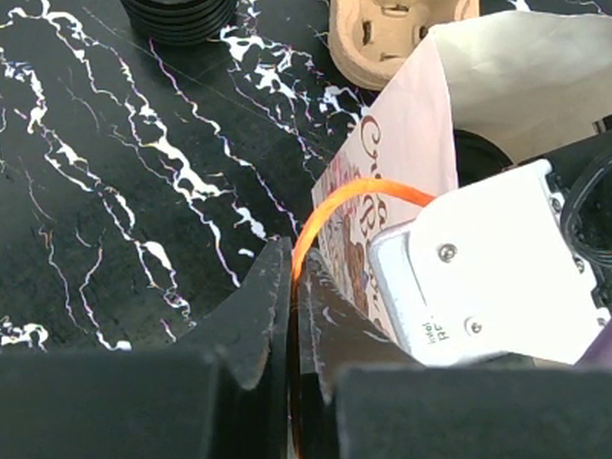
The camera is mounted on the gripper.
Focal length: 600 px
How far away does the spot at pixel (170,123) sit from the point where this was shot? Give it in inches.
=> About 17.9in.
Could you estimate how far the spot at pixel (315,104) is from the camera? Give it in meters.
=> About 0.472m.
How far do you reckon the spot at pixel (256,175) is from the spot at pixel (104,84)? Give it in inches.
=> About 5.4in.
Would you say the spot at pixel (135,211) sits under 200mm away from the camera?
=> Nope.
